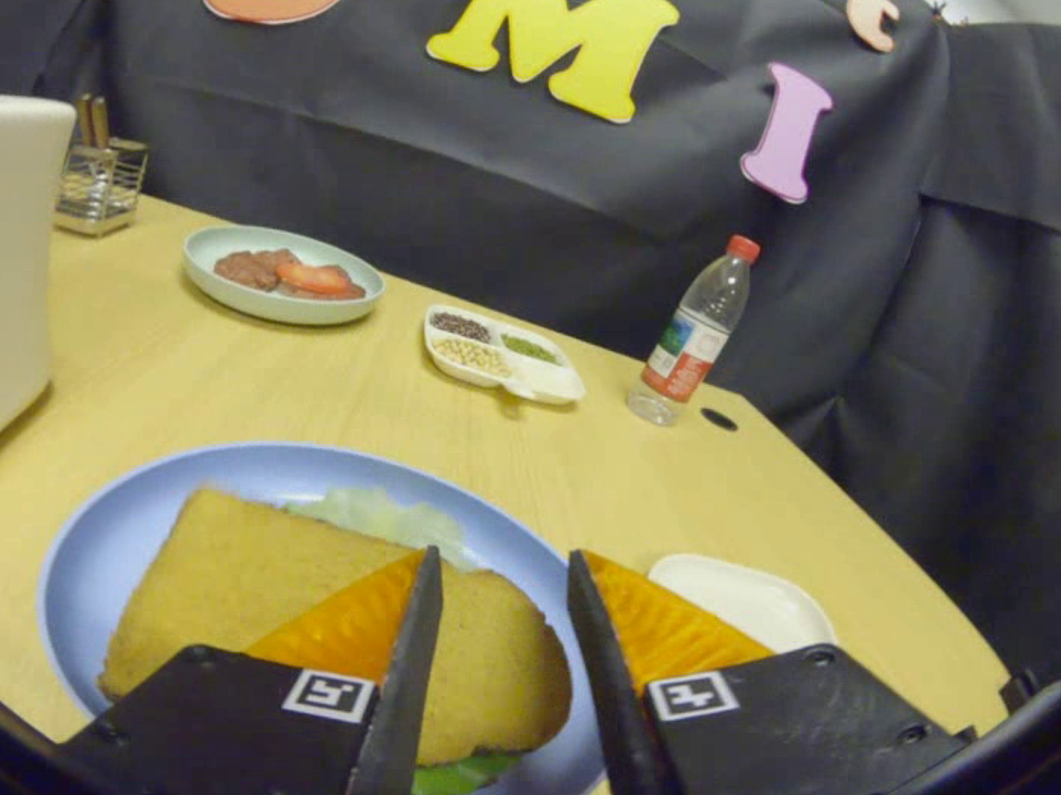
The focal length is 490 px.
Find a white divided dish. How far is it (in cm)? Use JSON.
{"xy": [470, 359], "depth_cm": 44.2}
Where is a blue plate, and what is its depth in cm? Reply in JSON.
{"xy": [274, 473], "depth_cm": 20.2}
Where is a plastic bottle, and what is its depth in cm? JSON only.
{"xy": [721, 291], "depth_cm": 46.3}
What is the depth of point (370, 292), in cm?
49.1
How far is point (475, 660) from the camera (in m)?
0.106
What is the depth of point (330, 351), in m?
0.384
